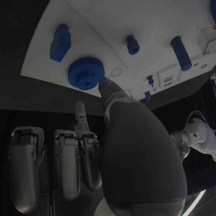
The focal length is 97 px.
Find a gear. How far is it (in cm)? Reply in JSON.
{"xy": [85, 71], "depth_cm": 13.2}
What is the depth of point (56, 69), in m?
0.131
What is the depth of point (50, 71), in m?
0.129
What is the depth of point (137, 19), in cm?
7.1
